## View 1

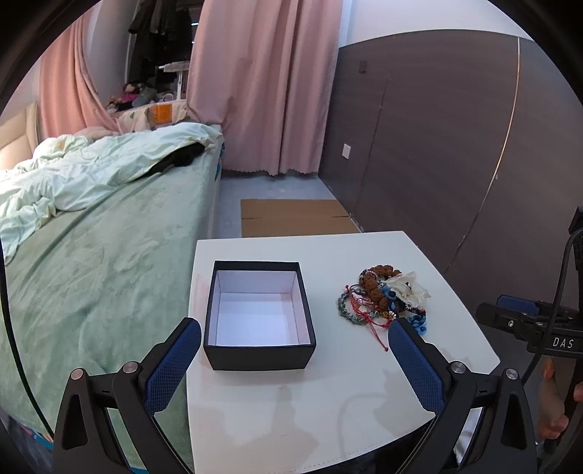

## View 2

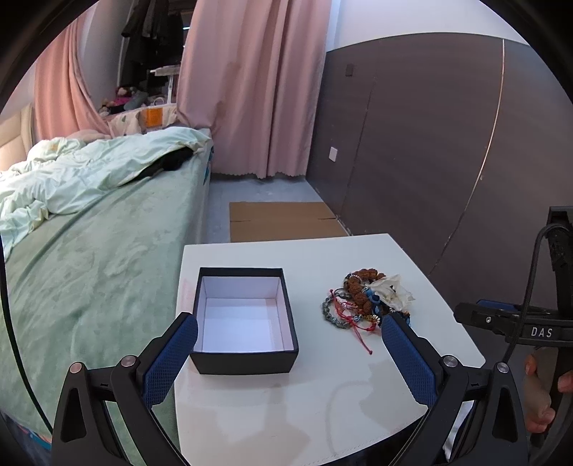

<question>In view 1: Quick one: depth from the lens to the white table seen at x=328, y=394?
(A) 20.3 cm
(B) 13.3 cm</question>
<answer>(A) 20.3 cm</answer>
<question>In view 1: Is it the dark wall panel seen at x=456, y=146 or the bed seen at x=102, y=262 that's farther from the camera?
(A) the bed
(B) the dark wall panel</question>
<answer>(B) the dark wall panel</answer>
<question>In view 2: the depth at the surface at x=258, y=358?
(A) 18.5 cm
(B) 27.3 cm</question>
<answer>(A) 18.5 cm</answer>
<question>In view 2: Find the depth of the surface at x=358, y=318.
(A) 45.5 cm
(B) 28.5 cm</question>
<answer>(B) 28.5 cm</answer>
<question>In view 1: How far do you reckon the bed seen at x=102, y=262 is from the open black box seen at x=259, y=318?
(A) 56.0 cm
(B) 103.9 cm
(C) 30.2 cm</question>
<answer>(C) 30.2 cm</answer>
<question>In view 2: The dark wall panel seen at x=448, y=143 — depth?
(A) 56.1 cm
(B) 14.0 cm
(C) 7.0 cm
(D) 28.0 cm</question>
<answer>(A) 56.1 cm</answer>
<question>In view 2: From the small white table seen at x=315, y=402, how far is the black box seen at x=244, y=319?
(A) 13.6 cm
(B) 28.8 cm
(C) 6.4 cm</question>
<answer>(A) 13.6 cm</answer>
